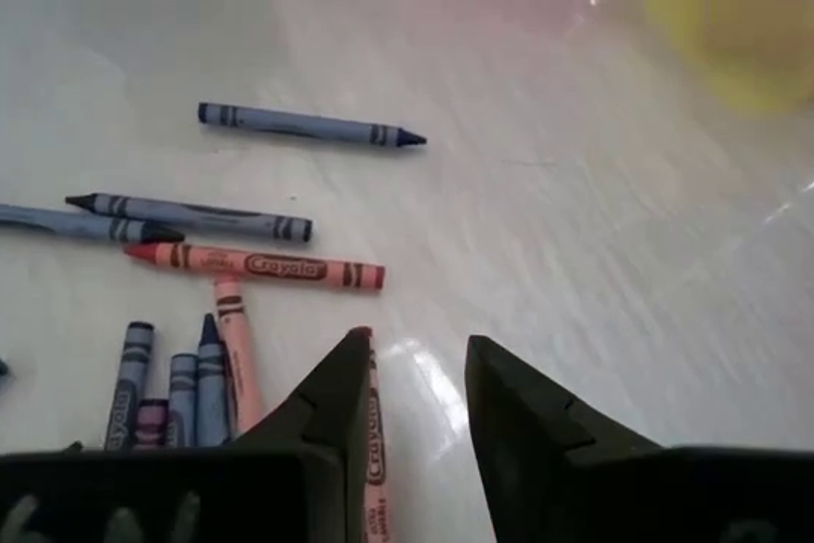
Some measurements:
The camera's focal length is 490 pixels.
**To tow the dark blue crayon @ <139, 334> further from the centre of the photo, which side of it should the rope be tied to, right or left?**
Left.

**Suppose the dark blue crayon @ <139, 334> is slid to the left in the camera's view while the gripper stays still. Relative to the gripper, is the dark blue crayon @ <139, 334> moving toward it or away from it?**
Away from it.

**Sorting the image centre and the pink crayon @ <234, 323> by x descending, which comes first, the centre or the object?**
The centre.

